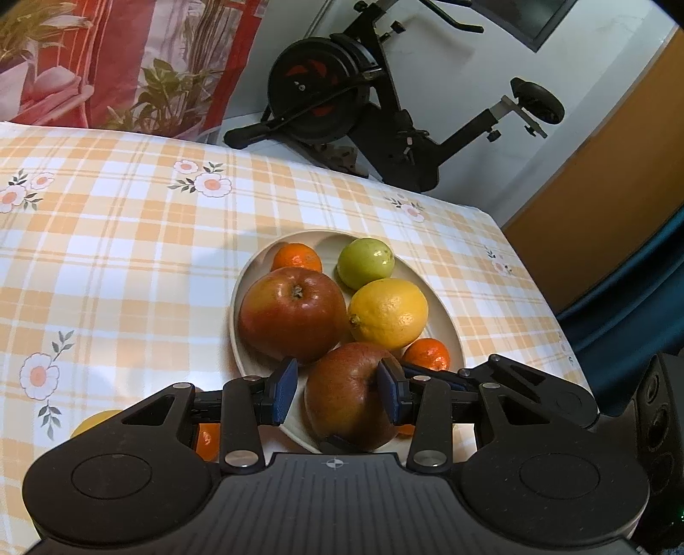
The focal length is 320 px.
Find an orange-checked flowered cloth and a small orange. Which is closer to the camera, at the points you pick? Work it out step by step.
Orange-checked flowered cloth: at (129, 238), depth ≈ 20.9 cm
Small orange: at (300, 255), depth ≈ 23.3 cm
Compare the depths: 20.9 < 23.3
Closer to the camera: orange-checked flowered cloth
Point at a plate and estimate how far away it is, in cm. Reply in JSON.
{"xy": [328, 243], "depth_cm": 27.6}
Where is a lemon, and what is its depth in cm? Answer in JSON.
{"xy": [388, 311], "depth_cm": 21.3}
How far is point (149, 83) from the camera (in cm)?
47.7
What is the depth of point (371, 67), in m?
0.952
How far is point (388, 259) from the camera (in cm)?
25.5
